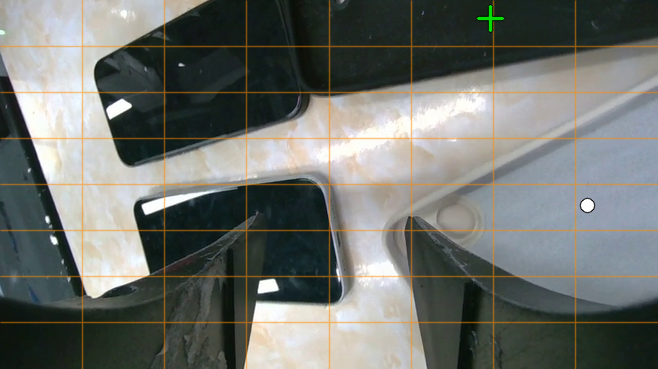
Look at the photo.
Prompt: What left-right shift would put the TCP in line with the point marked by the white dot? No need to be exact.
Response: right 4 inches

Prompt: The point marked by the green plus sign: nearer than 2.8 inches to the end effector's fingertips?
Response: nope

